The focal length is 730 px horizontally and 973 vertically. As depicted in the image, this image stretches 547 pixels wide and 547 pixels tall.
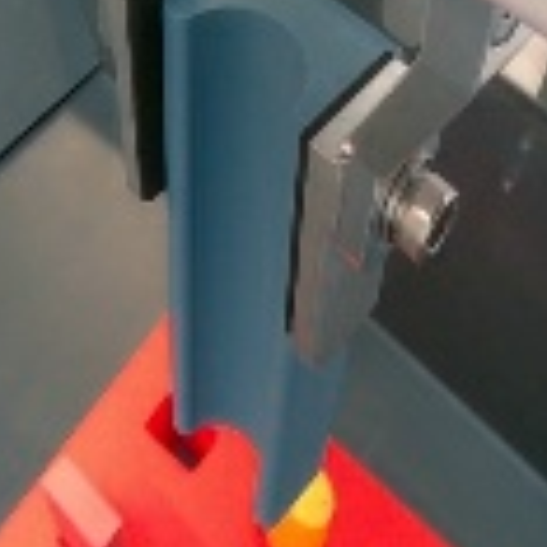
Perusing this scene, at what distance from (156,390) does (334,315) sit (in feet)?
0.97

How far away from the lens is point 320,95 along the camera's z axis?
0.404 ft

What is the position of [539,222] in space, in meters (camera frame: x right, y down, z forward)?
(0.143, -0.020, 0.410)

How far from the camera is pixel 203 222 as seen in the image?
16.3cm

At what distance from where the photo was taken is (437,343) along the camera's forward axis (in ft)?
1.58

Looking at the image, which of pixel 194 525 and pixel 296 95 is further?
pixel 194 525

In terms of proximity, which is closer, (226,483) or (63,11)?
(226,483)

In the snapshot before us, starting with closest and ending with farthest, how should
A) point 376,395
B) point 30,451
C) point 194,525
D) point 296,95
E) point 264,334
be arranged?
point 296,95, point 264,334, point 194,525, point 30,451, point 376,395

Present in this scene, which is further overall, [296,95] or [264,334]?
[264,334]

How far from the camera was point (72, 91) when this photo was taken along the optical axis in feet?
1.92

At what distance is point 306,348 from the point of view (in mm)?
138

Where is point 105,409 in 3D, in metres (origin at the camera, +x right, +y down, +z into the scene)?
(-0.096, 0.058, 0.406)

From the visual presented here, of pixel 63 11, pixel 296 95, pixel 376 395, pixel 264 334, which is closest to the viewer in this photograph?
pixel 296 95

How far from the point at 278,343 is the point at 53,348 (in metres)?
0.35

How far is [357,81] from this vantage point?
0.13 metres

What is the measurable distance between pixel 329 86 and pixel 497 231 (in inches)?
12.84

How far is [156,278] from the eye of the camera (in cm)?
51.0

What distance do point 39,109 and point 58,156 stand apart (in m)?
0.03

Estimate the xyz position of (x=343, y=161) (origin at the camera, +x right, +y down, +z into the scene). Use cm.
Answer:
(1.0, -1.2, 11.1)

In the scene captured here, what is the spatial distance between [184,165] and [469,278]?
327 mm

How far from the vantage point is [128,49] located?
138 mm

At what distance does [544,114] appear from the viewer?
39.3 centimetres

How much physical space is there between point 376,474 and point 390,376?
0.182ft
